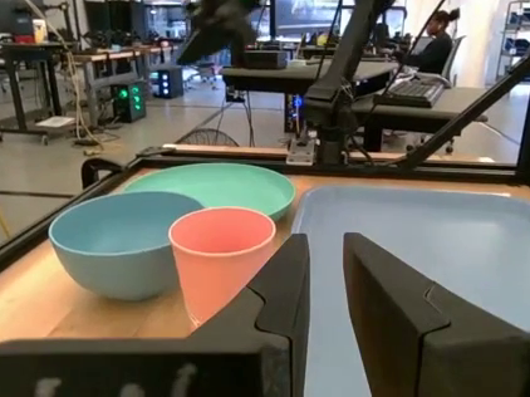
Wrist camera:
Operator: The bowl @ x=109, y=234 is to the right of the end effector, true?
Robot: no
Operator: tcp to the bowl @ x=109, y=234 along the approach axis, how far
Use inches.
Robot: about 12.1 in
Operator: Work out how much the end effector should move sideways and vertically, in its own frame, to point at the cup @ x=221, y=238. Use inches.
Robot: left: 2.6 in / down: 4.6 in
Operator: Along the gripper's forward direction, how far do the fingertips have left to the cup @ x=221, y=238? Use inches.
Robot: about 8.5 in
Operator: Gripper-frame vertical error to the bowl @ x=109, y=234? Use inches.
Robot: down: 6.4 in
